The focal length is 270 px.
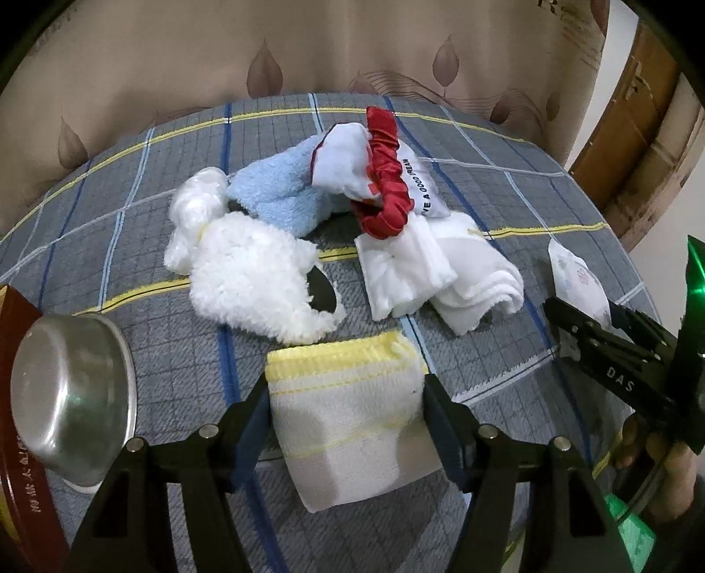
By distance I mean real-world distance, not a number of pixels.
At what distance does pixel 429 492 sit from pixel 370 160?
0.600 ft

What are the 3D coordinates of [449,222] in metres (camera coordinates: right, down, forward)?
(0.062, -0.049, 0.152)

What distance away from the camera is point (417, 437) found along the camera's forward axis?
0.321 feet

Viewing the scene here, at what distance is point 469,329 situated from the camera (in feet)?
0.471

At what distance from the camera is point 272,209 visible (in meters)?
0.146

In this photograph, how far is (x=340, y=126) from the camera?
14.2cm

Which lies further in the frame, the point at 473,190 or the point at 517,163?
the point at 517,163

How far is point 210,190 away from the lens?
0.457 feet

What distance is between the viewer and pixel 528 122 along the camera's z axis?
1.205 feet

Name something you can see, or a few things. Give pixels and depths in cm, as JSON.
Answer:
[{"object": "folded yellow-edged cloth", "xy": [347, 397], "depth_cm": 9.8}]

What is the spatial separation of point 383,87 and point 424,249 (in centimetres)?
32.5

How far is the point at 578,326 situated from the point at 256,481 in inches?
8.34

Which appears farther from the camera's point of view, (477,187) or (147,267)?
(477,187)

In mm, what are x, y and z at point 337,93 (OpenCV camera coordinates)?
(-14, -275, 275)

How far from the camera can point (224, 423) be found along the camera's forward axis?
0.074m

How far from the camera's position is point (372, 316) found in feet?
0.496

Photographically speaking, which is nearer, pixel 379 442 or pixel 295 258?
pixel 379 442

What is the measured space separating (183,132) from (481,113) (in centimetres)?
47.5
